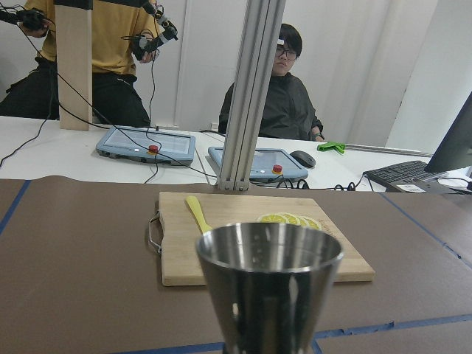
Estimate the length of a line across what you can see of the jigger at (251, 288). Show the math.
True span ≈ 5.0 cm
Edges: (208, 288), (330, 288)
Apparent span = 330 − 208 = 122 px
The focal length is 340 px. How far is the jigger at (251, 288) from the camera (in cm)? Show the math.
Depth = focal length × true span / apparent span = 340 × 5.0 / 122 = 13.9 cm
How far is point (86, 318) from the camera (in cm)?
39.3
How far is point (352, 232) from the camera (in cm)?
67.7
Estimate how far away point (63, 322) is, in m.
0.38
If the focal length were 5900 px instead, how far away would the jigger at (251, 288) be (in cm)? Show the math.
Depth = focal length × true span / apparent span = 5900 × 5.0 / 122 = 241.8 cm
